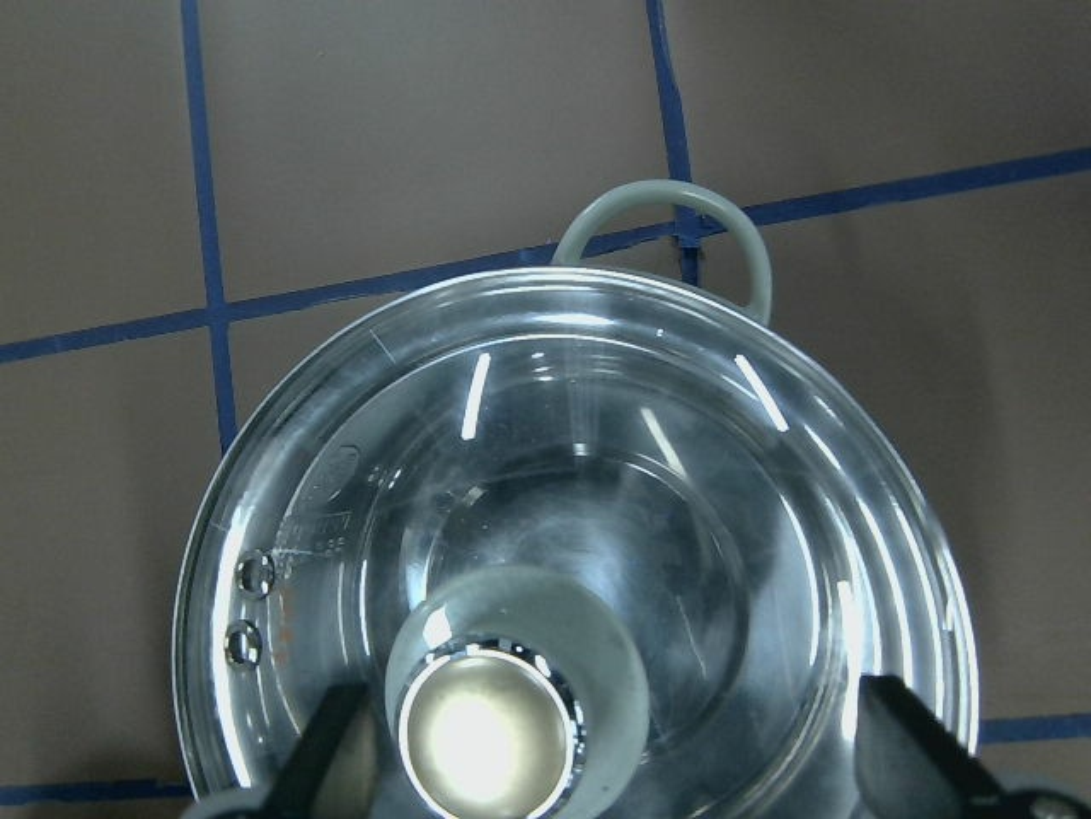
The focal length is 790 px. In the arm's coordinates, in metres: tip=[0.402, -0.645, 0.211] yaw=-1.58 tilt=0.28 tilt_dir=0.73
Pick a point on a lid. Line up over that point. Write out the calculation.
Lid: at (585, 444)
Spot straight below the gripper: (634, 650)
Gap right in the image ≈ -0.027 m
Gap up in the image ≈ 0.062 m
Image right, in the arm's axes = (cos(yaw), sin(yaw)) = (cos(-1.58), sin(-1.58)) = (-0.009, -1.000)
Image up, in the arm's axes = (-sin(yaw), cos(yaw)) = (1.000, -0.009)
Move = gap right × image right + gap up × image up = -0.027 × (-0.009, -1.000) + 0.062 × (1.000, -0.009) = (0.062, 0.026) m
Goal = tip + move = (0.402, -0.645) + (0.062, 0.026) = (0.464, -0.619) m
Distance to move = √(0.062² + 0.026²) = 0.067 m
Lined up before the move (within 0.02 m)? 0.067 ≥ 0.02, so no
